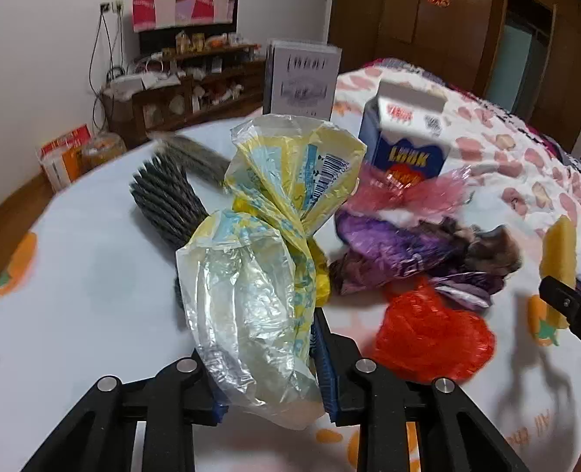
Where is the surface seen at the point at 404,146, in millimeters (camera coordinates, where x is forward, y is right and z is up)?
(209, 99, 78)

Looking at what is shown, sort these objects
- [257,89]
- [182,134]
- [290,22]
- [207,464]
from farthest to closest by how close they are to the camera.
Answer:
[290,22] → [257,89] → [182,134] → [207,464]

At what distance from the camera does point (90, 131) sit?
1359 millimetres

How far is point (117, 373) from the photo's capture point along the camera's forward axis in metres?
0.112

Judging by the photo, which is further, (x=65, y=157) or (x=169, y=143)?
(x=65, y=157)

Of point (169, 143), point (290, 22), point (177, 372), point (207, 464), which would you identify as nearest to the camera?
point (177, 372)

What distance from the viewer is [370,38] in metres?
2.757

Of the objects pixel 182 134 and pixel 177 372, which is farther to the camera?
pixel 182 134

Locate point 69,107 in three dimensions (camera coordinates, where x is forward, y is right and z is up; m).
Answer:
(1.132, -1.399, 0.862)

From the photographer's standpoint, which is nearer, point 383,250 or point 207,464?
point 207,464

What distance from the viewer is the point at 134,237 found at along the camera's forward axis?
0.593ft

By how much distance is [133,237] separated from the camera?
0.591ft

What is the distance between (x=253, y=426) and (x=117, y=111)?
6.005ft

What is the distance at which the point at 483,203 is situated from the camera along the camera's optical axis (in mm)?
262

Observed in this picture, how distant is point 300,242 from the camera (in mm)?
100

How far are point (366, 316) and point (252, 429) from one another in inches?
3.80

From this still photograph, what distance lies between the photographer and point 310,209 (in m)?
0.115

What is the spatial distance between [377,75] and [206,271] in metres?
1.165

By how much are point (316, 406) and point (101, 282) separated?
0.160m

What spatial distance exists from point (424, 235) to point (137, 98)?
1.620 meters

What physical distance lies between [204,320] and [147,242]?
0.430 ft

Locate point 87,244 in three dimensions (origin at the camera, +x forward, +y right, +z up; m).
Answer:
(0.169, -0.160, -0.005)

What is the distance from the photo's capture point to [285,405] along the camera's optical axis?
71 millimetres
